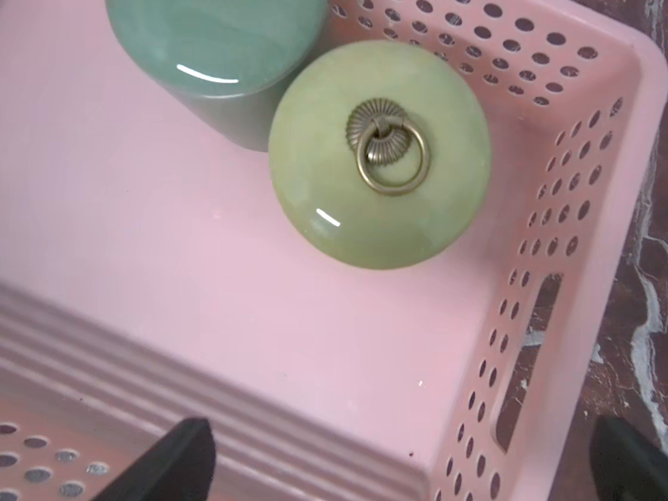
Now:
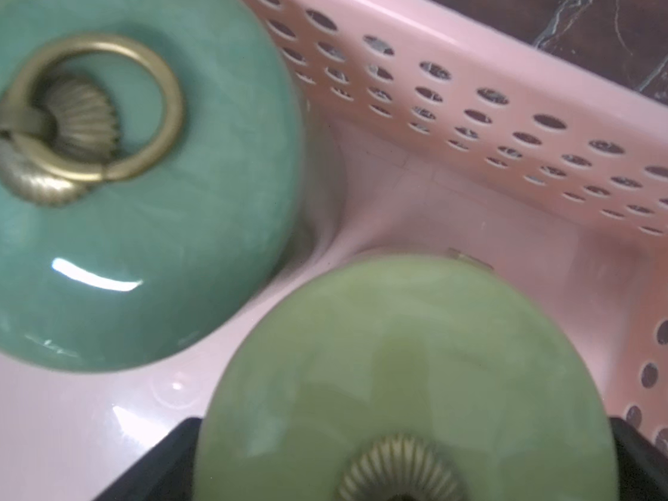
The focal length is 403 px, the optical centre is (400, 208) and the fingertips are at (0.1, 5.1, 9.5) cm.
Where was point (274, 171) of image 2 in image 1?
out of view
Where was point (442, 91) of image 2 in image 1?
out of view
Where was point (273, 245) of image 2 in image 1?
[313, 30]
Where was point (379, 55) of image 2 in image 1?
out of view
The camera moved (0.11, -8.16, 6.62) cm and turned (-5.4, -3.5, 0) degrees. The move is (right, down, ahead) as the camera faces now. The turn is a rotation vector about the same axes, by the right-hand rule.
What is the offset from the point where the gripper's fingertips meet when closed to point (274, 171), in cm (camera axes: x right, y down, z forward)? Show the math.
In image 1: out of view, so can't triangulate
Estimated depth ≈ 7.7 cm
Right of the camera = (x - centre x) * depth / focal length = (274 - 400) * 7.7 / 403 = -2.4 cm
Down from the camera = (y - centre y) * depth / focal length = (171 - 208) * 7.7 / 403 = -0.7 cm
Offset = (right, down, depth) - fingertips = (-2.4, -0.7, 7.7) - (0.1, 5.1, 9.5) = (-2.5, -5.8, -1.8) cm
Between the fingers? no
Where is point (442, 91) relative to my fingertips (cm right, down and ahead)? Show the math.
In image 1: out of view, so can't triangulate
Estimated depth ≈ 10.6 cm
Right of the camera ≈ 1.1 cm
Down from the camera ≈ -2.9 cm
Offset = (right, down, depth) - fingertips = (1.1, -2.9, 10.6) - (0.1, 5.1, 9.5) = (1.0, -8.0, 1.1) cm
Between the fingers? no
